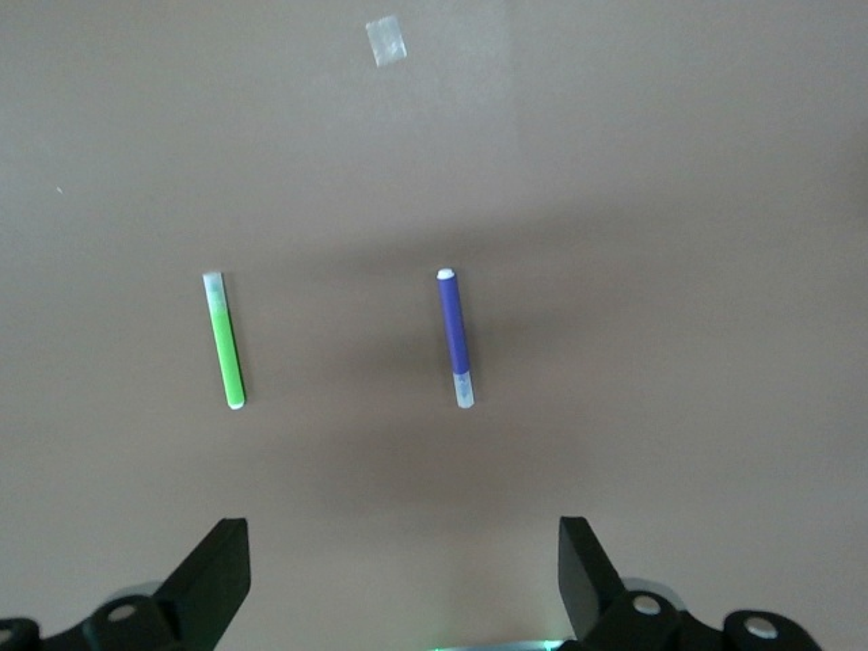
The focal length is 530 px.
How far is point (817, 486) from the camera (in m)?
0.519
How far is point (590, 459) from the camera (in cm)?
51.7
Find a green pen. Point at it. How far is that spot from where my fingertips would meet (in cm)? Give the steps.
Where the fingertips would meet: at (405, 530), depth ≈ 16.4 cm
Green pen: at (227, 341), depth ≈ 47.6 cm
Forward = object depth - fingertip depth = 47.6 - 16.4 = 31.2 cm
Right of the fingertips ≈ -18.1 cm
Down from the fingertips ≈ -5.3 cm
Total distance = √(forward² + right² + down²) = √(31.2² + (-18.1)² + (-5.3)²) = 36.5 cm
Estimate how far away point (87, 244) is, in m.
0.454
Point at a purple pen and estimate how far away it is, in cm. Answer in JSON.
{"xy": [457, 338], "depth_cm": 46.7}
